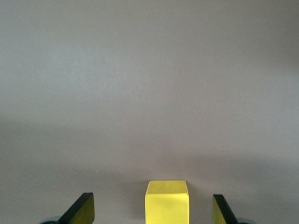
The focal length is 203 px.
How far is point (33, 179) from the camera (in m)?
0.282
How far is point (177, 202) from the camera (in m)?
0.226
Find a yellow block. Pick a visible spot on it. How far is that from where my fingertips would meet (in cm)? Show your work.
Where the fingertips would meet: at (154, 199), depth ≈ 16.4 cm
Yellow block: at (166, 214), depth ≈ 22.6 cm
Forward = object depth - fingertip depth = 22.6 - 16.4 = 6.2 cm
Right of the fingertips ≈ 0.8 cm
Down from the fingertips ≈ 4.1 cm
Total distance = √(forward² + right² + down²) = √(6.2² + 0.8² + 4.1²) = 7.5 cm
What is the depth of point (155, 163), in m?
0.274
